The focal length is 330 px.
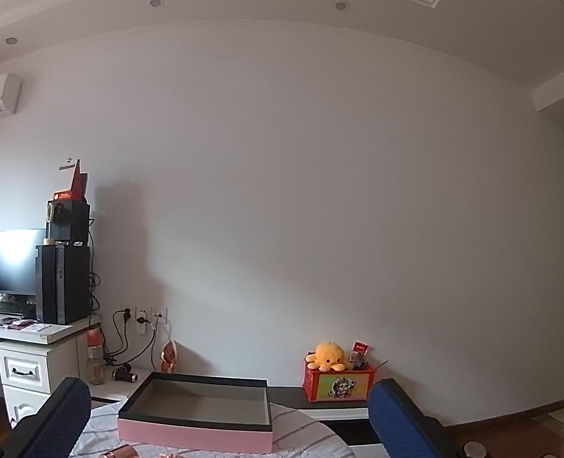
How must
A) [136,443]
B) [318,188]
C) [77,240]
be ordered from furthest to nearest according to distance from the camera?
[318,188], [77,240], [136,443]

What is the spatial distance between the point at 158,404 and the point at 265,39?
200.2cm

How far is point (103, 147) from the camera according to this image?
164.2cm

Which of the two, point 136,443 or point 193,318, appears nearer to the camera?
point 136,443

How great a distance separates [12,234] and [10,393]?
0.904 metres

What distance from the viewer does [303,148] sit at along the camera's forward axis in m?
1.760

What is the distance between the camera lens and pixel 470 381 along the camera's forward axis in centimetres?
171.2

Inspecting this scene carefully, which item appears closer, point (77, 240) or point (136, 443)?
point (136, 443)

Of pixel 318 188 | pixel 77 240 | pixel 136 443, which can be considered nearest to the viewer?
pixel 136 443

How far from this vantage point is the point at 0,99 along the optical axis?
1450 millimetres

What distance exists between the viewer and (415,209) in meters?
1.792

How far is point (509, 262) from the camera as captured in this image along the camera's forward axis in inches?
72.45

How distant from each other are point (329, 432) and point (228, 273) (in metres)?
1.141

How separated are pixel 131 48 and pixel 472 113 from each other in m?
2.255

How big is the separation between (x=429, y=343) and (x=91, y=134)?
7.495 ft

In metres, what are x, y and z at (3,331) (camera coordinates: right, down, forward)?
(-1.139, 0.380, 0.961)

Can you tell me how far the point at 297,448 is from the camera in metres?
0.497

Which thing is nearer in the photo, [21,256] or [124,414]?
[124,414]

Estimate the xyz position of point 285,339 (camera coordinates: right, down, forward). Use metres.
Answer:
(0.026, 0.554, 1.619)

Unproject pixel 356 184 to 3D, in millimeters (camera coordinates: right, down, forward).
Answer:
(406, -246, 1768)

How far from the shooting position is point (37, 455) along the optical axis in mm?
53

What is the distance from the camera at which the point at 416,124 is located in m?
1.867

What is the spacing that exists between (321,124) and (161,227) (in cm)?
103.0
